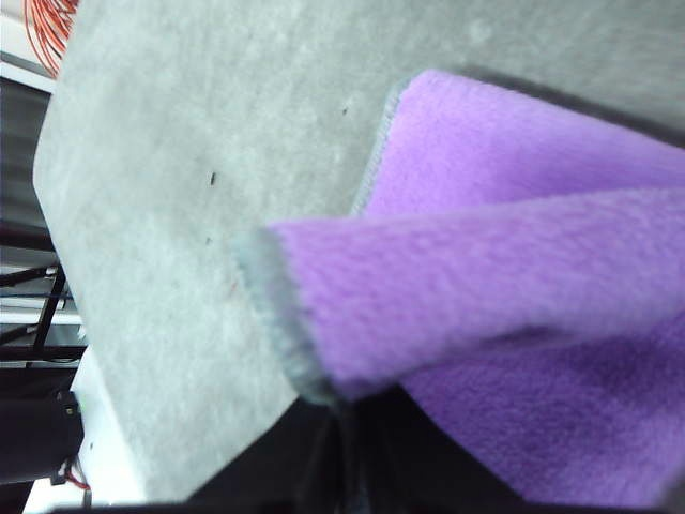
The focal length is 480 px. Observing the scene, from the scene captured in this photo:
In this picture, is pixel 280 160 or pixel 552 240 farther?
pixel 280 160

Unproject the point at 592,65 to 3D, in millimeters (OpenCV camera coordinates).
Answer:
(70, -56, 142)

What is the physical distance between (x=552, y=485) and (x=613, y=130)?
0.090m

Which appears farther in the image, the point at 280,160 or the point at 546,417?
the point at 280,160

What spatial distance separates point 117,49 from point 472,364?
1.554 ft

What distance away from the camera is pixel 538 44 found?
0.156 meters

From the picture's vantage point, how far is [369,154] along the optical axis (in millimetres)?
203

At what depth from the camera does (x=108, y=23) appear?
497 mm

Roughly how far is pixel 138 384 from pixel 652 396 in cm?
30.7

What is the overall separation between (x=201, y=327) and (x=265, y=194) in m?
0.088

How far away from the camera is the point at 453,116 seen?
0.496 feet

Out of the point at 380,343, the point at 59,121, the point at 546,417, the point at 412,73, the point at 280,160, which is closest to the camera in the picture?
the point at 380,343

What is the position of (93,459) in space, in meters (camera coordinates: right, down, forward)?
(-0.192, 0.152, 0.362)

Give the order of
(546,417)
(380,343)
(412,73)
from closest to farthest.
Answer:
(380,343) → (546,417) → (412,73)

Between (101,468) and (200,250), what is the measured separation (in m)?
0.189

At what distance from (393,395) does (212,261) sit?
0.204 m

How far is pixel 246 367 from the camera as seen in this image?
24.2cm

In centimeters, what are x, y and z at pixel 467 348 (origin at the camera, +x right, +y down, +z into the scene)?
(2.4, 1.9, 10.2)

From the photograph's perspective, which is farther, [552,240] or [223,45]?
[223,45]

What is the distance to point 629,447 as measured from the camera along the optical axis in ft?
0.366

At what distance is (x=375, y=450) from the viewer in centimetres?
8.8

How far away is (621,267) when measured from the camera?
10.2cm

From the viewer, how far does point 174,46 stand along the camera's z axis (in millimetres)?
366
